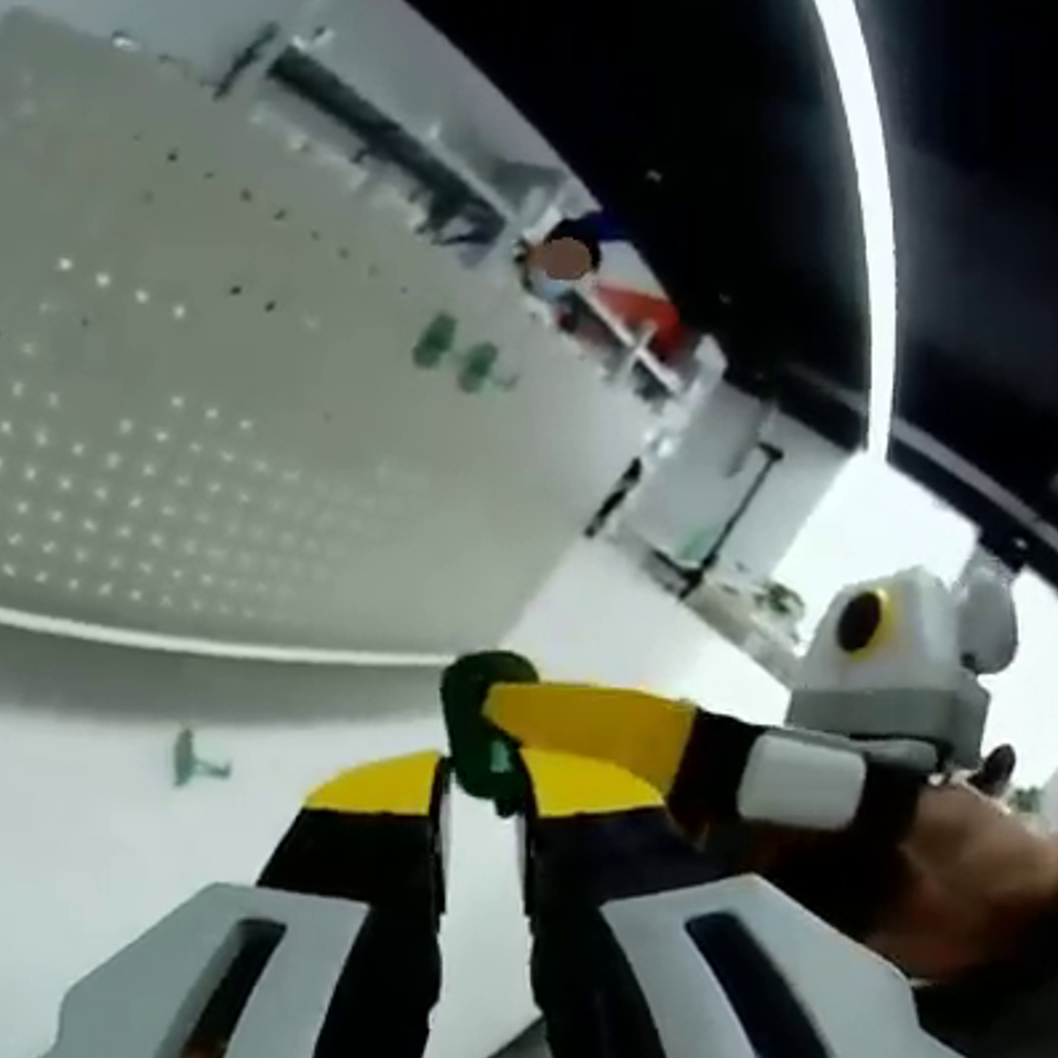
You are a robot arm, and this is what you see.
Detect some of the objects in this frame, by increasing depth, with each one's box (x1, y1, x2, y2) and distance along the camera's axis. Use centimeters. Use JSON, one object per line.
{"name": "green plastic hook", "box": [442, 650, 541, 818], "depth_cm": 11.9}
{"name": "green plastic hook", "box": [413, 312, 458, 370], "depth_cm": 41.3}

